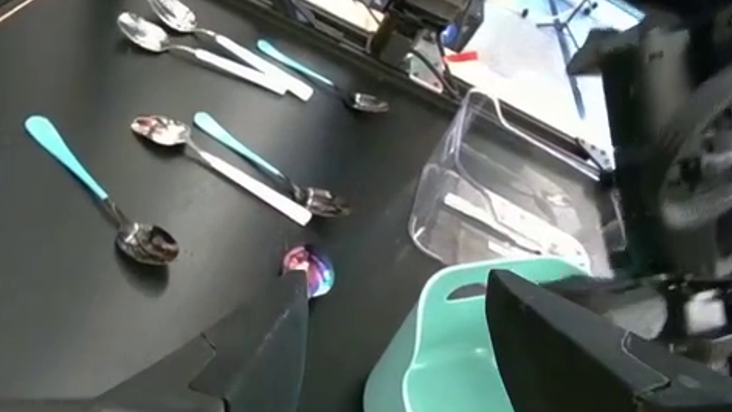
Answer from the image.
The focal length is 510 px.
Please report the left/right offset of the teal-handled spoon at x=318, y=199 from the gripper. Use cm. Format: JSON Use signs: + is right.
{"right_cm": -5.1}
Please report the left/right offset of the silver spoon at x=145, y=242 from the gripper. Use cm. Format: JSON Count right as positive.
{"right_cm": -16.8}
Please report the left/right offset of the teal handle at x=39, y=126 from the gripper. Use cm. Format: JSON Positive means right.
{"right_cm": -26.6}
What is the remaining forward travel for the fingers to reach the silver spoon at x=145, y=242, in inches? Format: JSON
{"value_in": 9.3}
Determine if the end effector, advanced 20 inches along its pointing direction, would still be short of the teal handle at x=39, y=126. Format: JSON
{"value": false}
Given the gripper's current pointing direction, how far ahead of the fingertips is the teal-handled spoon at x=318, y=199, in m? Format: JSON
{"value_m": 0.349}
